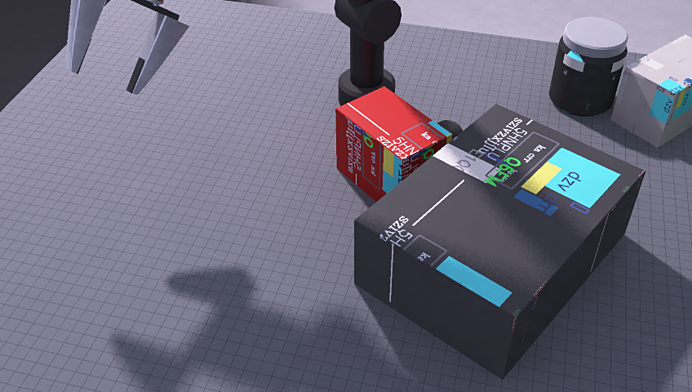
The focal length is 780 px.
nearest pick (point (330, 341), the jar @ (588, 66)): Point (330, 341).
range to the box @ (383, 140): 79.6 centimetres.
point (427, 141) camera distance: 79.5 centimetres.
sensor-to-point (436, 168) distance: 75.9 centimetres.
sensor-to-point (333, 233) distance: 81.9 centimetres.
